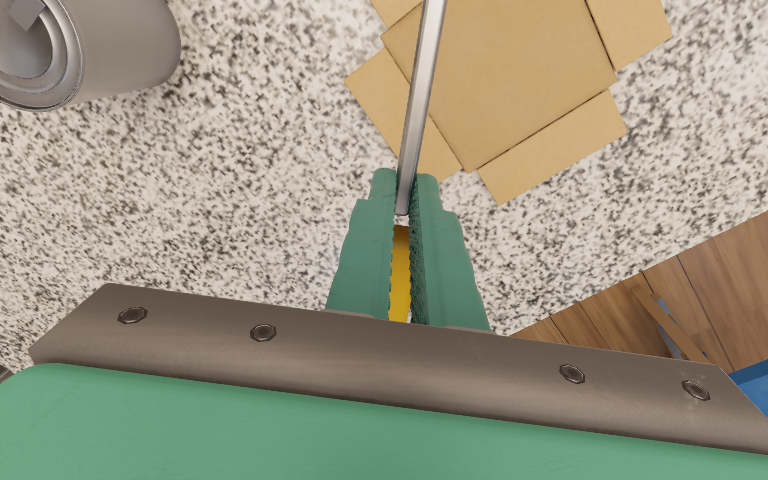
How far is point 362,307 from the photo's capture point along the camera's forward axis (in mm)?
99

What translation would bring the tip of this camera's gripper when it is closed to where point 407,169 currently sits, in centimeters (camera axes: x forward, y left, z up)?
(-1.5, -0.2, 0.9)

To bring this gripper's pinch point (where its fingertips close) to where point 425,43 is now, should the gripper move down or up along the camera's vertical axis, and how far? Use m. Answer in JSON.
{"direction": "up", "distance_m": 0.058}

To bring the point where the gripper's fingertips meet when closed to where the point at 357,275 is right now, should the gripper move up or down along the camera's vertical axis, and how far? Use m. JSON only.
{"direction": "down", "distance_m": 0.035}

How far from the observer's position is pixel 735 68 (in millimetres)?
356

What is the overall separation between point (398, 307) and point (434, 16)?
140mm

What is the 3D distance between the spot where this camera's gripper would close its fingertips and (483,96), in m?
0.220

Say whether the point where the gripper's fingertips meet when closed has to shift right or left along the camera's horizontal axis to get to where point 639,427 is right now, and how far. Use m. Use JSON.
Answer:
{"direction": "right", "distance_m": 0.033}

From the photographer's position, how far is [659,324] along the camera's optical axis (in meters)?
1.386

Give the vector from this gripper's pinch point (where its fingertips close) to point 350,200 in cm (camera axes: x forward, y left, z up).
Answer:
(23.1, 4.8, 1.9)

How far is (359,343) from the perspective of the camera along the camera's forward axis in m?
0.073

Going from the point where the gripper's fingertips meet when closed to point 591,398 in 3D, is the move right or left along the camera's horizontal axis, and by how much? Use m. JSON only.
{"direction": "right", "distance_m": 0.027}

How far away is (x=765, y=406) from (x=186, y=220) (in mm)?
1572

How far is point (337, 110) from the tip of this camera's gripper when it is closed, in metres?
0.220

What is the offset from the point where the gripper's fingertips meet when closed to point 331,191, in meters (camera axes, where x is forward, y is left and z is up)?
(0.227, 0.068, 0.029)

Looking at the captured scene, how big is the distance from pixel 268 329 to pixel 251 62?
37.1 cm

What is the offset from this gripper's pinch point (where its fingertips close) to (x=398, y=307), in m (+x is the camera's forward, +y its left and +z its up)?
(0.008, 0.002, -0.062)

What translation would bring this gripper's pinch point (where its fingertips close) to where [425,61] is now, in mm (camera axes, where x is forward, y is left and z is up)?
(-38, -8, 52)

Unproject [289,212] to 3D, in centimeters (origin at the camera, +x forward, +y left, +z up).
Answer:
(44.9, 10.9, 3.2)

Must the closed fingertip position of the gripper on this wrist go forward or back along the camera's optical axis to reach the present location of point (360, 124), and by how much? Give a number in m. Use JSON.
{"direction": "forward", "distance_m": 0.191}
